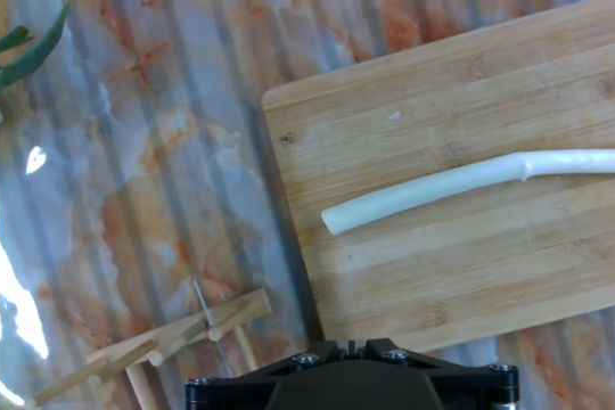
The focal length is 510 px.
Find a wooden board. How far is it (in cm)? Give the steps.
Pixel: (516, 255)
Endpoints: (467, 34), (540, 322)
Size in pixels = sqrt((540 - 467)**2 + (322 - 34)**2) = 297 px
Actual size ~ 23.6 cm
Distance = focal length * actual size / size in pixels = 510 * 23.6 / 297 = 40.5 cm
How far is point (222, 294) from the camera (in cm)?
43.9
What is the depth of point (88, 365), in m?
0.418
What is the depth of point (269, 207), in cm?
43.5
